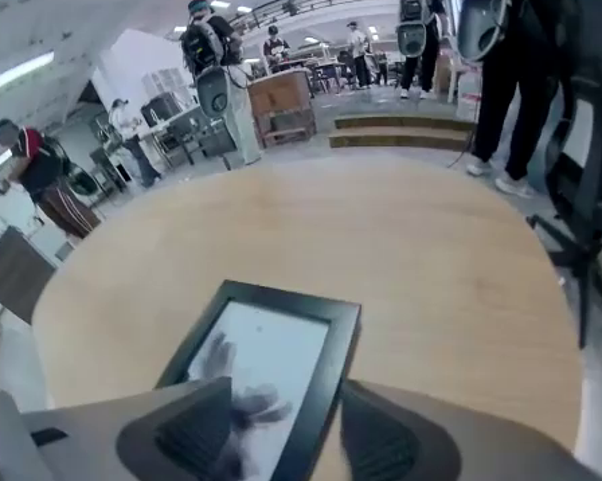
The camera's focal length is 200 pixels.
Looking through the camera, pixel (131, 253) is about 288 millimetres away.
The round wooden table at (457, 273) is at a depth of 144 millimetres.
In the depth comparison of pixel (292, 145) and pixel (114, 173), the closer one is pixel (292, 145).
Between pixel (113, 231) and pixel (387, 307), the nearer to the camera turns out to be pixel (387, 307).
Relative to the camera, pixel (129, 382) sits at a depth of 117 millimetres.
Pixel (141, 191) is at a depth of 2745 millimetres.
Pixel (292, 145) lies at a distance from the round wooden table at (457, 273) of about 2238 millimetres.
Pixel (114, 173) lies at a distance from pixel (129, 382) of about 5078 millimetres.
